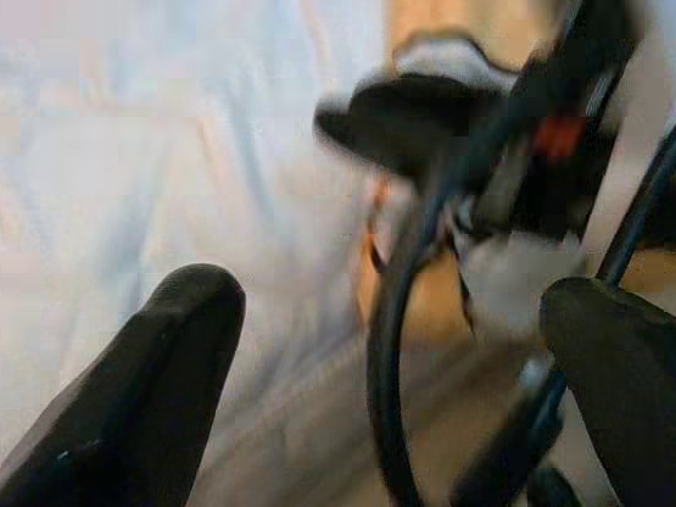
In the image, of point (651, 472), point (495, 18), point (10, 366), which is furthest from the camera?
point (495, 18)

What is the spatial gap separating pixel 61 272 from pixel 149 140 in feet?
0.263

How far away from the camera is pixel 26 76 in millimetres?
290

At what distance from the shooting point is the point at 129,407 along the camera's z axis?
0.203ft

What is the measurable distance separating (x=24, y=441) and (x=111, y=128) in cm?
24.2

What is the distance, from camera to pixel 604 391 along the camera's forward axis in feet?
0.263

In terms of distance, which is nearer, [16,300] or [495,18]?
[16,300]

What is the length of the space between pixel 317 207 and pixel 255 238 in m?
0.036

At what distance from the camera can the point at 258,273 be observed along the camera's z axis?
260 mm

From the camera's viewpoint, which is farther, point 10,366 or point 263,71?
point 263,71

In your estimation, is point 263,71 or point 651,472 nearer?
point 651,472

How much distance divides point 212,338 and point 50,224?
7.97 inches

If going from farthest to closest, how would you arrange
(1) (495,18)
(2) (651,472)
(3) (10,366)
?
1. (1) (495,18)
2. (3) (10,366)
3. (2) (651,472)

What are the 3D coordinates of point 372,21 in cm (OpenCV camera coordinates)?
(2.0, -13.9, 29.7)

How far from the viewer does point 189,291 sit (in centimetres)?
8.6

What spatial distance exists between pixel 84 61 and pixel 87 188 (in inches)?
3.51

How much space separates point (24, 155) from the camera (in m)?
0.264

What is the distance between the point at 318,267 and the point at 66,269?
4.81 inches

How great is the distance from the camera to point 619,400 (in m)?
0.076

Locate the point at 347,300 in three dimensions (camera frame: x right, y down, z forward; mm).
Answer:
(5, 27, 281)

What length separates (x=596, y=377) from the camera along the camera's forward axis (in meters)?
0.083

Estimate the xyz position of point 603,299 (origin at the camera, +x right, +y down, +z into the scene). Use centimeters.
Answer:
(4.7, 0.8, 8.7)

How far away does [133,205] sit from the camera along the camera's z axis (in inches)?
10.04
